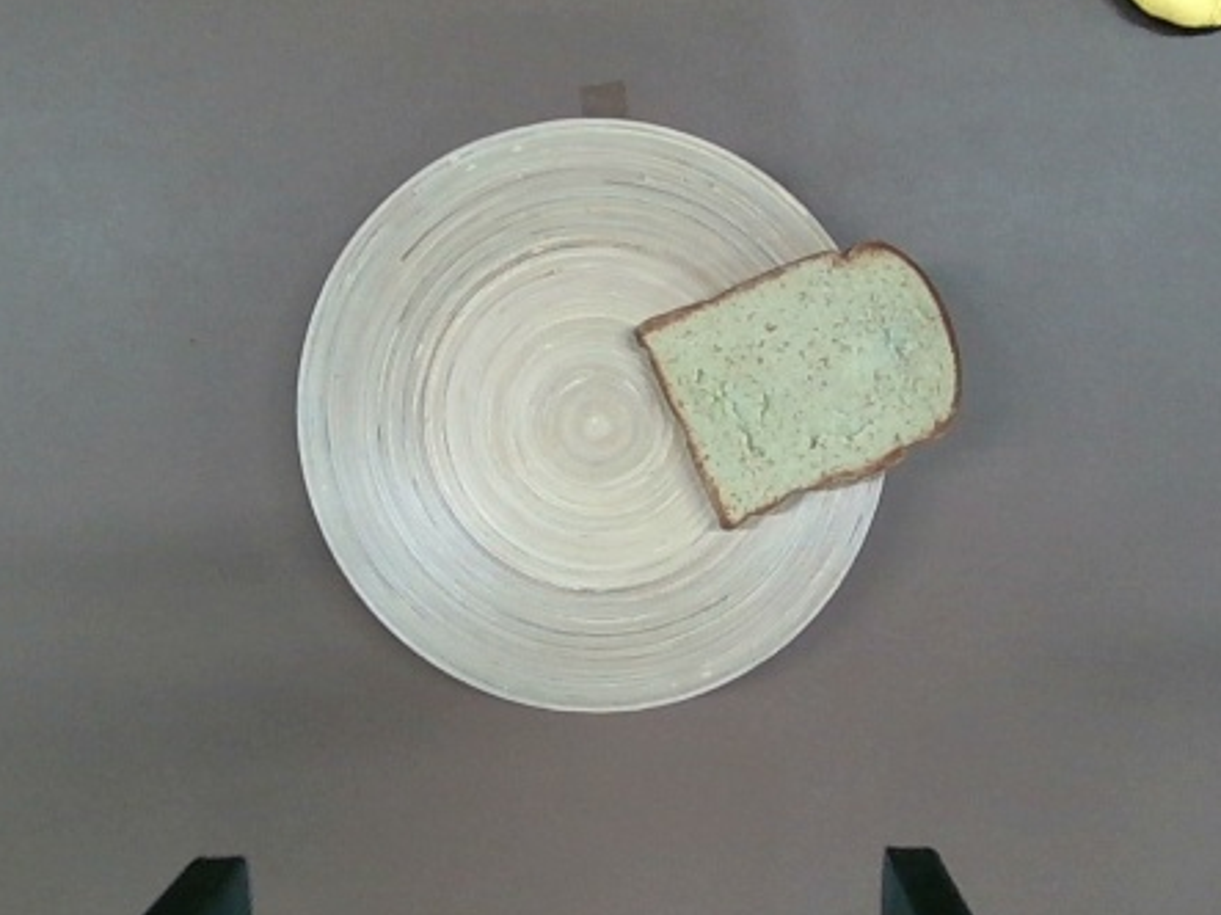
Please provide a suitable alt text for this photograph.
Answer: A slice of bread rests partly over the edge of a pale plate on a grey surface, seen from above.
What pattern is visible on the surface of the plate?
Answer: Concentric rings
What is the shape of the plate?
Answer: The plate is round.
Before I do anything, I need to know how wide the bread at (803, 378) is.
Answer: Approximately 0.141 m.
